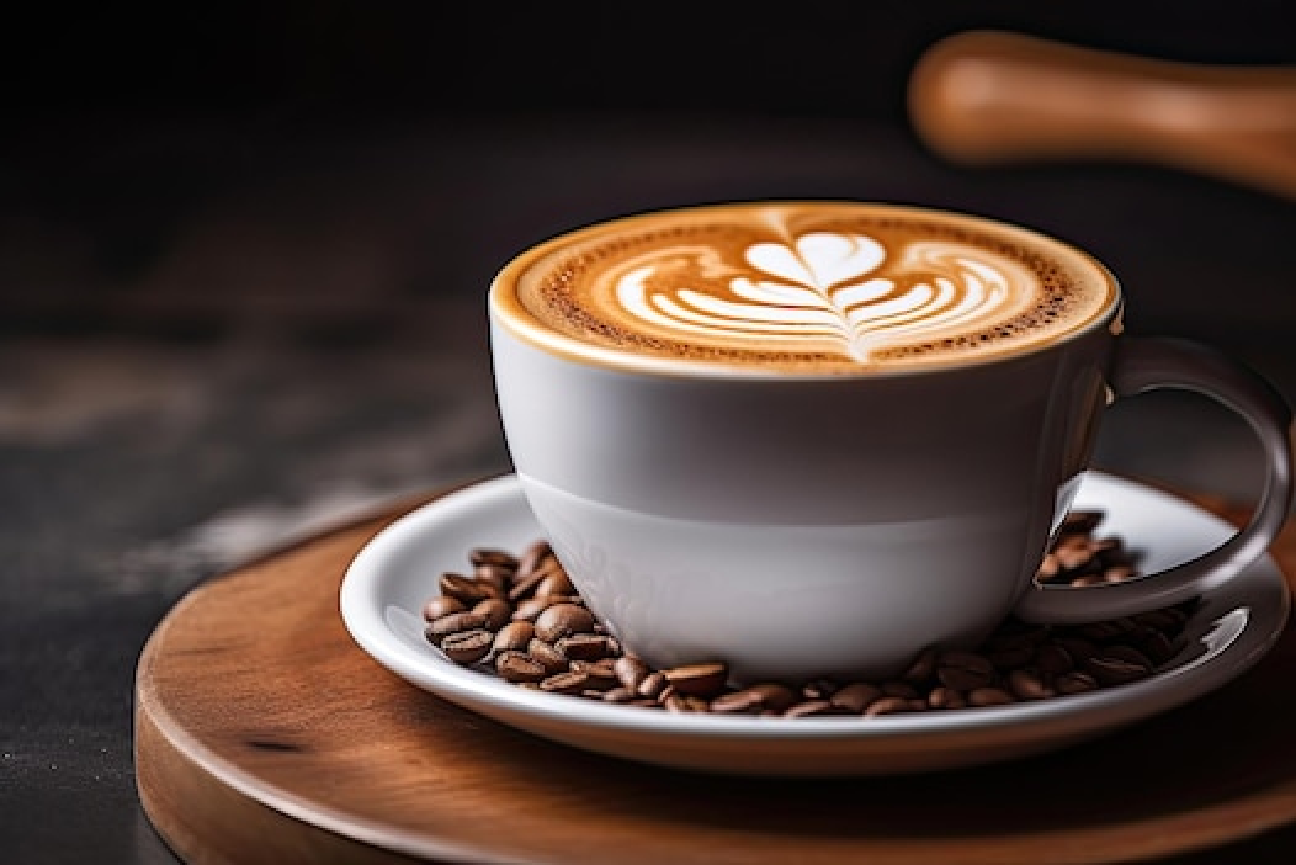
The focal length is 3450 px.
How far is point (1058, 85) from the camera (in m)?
0.827
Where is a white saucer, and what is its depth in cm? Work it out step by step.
Pixel: (806, 740)
Edge pixels: (348, 629), (1257, 659)
Apparent span = sqrt((1257 - 348)^2 + (659 - 629)^2) = 909 px
Actual span ≈ 13.6 cm
Depth = focal length * actual span / apparent span = 3450 * 13.6 / 909 = 51.6 cm
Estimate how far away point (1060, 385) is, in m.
0.525
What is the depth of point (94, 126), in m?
0.957
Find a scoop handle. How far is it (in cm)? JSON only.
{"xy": [1137, 109], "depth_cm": 81.5}
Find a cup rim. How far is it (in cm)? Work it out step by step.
Pixel: (725, 370)
Edge pixels: (489, 311), (1119, 292)
Apparent span = sqrt((1119 - 489)^2 + (311 - 292)^2) = 630 px
Actual span ≈ 9.7 cm
Depth = focal length * actual span / apparent span = 3450 * 9.7 / 630 = 53.1 cm
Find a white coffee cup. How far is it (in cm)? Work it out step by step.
Pixel: (829, 425)
Edge pixels: (503, 410), (1294, 454)
Apparent span = sqrt((1294 - 503)^2 + (454 - 410)^2) = 792 px
Actual span ≈ 12.1 cm
Depth = focal length * actual span / apparent span = 3450 * 12.1 / 792 = 52.7 cm
